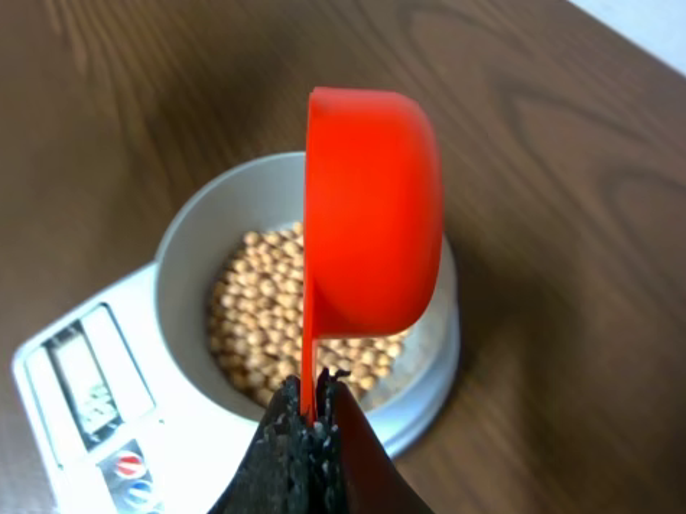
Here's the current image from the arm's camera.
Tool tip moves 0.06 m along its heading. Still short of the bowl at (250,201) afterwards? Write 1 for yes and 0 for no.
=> 1
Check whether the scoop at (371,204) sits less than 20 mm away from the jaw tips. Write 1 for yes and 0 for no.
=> 0
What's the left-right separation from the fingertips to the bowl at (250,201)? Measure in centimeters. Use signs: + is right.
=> -2.4
